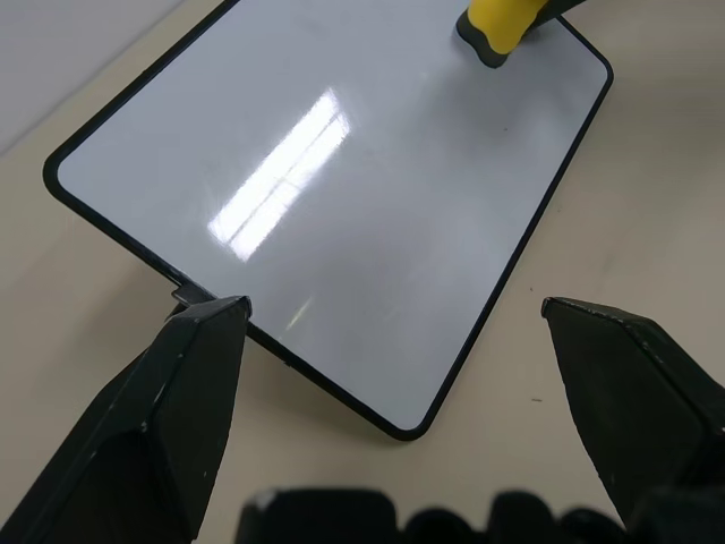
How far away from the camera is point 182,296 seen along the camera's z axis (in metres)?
0.176

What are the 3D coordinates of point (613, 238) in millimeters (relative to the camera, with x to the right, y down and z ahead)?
(137, -20, 244)

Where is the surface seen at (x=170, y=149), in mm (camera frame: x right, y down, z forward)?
(-80, -52, 186)

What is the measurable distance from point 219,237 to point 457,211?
11.9 cm

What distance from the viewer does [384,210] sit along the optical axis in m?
0.218

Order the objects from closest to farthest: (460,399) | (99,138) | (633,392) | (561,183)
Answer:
1. (633,392)
2. (99,138)
3. (460,399)
4. (561,183)

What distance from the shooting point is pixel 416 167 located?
0.228m

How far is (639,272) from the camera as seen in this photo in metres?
0.231

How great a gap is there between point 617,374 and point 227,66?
19.7 centimetres

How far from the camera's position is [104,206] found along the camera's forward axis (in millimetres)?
173

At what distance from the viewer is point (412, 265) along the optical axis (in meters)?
0.219

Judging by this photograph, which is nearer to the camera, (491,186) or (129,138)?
(129,138)

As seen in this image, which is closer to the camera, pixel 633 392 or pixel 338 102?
pixel 633 392

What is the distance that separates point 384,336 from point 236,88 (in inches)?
5.14

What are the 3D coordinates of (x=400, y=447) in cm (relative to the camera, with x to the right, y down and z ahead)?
(1.8, 8.1, 21.1)

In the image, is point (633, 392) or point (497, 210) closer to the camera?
point (633, 392)

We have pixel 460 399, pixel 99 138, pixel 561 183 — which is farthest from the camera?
pixel 561 183

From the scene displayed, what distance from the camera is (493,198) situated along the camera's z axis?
0.242 metres

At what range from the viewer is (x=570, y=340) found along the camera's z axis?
0.311ft

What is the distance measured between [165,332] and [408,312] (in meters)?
0.151

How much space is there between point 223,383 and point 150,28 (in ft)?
1.535

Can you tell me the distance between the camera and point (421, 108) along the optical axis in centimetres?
23.6

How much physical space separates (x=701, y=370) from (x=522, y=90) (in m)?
0.236
